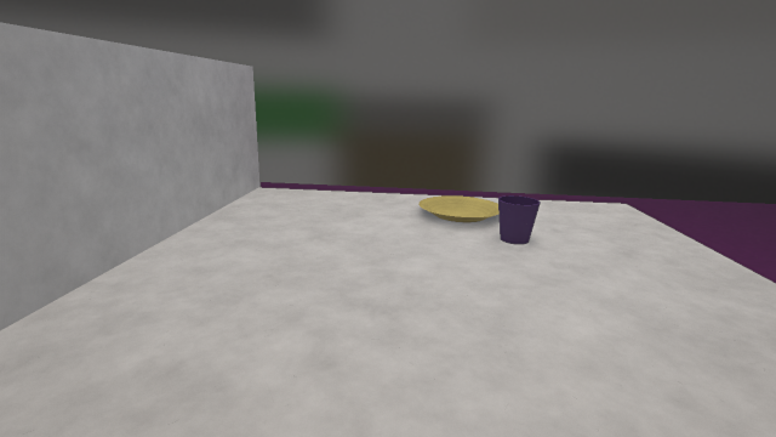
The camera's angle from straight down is 74 degrees.
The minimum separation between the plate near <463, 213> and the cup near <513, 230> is 5.9 cm.
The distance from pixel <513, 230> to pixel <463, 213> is 21.9 cm.
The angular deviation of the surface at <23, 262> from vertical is 0 degrees.
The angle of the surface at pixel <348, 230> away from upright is 90 degrees.
